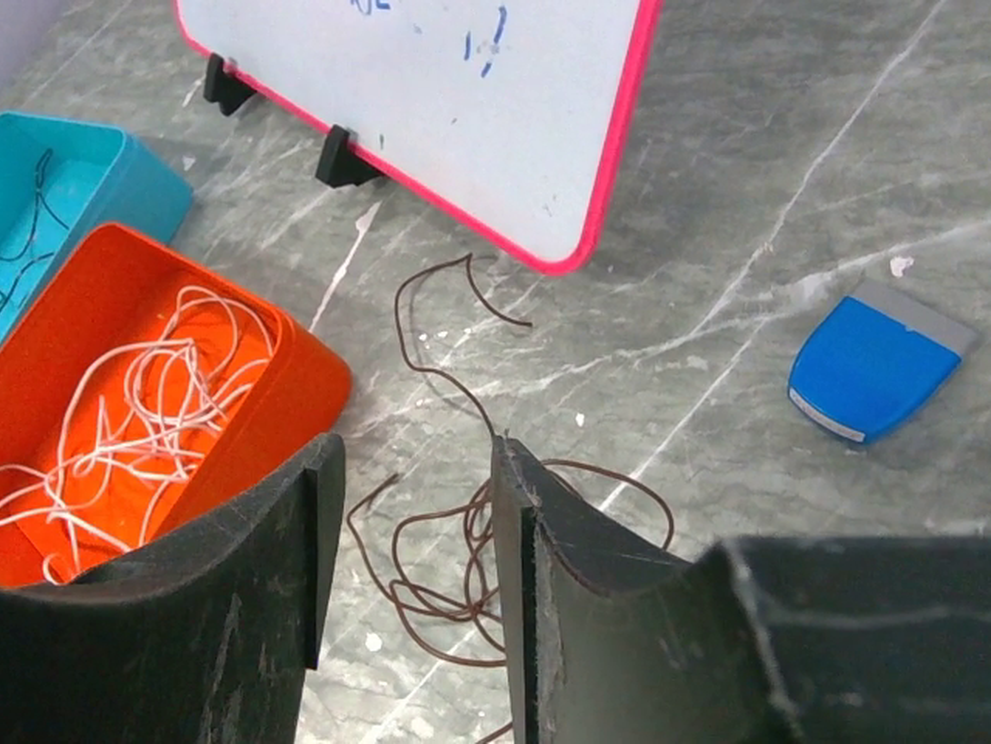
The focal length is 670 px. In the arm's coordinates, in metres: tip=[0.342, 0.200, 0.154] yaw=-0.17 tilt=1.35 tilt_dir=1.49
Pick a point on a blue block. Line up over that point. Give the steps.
Blue block: at (888, 347)
Where the gripper would land: (564, 567)
Offset right in the picture ≈ 0.127 m
Offset up in the picture ≈ 0.062 m
Picture right, in the arm's axes = (cos(yaw), sin(yaw)) = (cos(-0.17), sin(-0.17)) = (0.986, -0.169)
Picture up, in the arm's axes = (-sin(yaw), cos(yaw)) = (0.169, 0.986)
Move = offset right × picture right + offset up × picture up = 0.127 × (0.986, -0.169) + 0.062 × (0.169, 0.986) = (0.136, 0.040) m
Goal = tip + move = (0.342, 0.200) + (0.136, 0.040) = (0.478, 0.240) m
Distance to move = √(0.136² + 0.040²) = 0.142 m
Lined up before the move (within 0.02 m)? 0.142 ≥ 0.02, so no
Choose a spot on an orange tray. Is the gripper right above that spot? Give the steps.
Orange tray: at (104, 306)
Where the gripper would land: (564, 567)
Offset right in the picture ≈ -0.267 m
Offset up in the picture ≈ 0.169 m
Picture right, in the arm's axes = (cos(yaw), sin(yaw)) = (cos(-0.17), sin(-0.17)) = (0.986, -0.169)
Picture up, in the arm's axes = (-sin(yaw), cos(yaw)) = (0.169, 0.986)
Move = offset right × picture right + offset up × picture up = -0.267 × (0.986, -0.169) + 0.169 × (0.169, 0.986) = (-0.235, 0.212) m
Goal = tip + move = (0.342, 0.200) + (-0.235, 0.212) = (0.107, 0.412) m
Distance to move = √((-0.235)² + 0.212²) = 0.316 m
Lined up (within 0.02 m)? 0.316 ≥ 0.02, so no
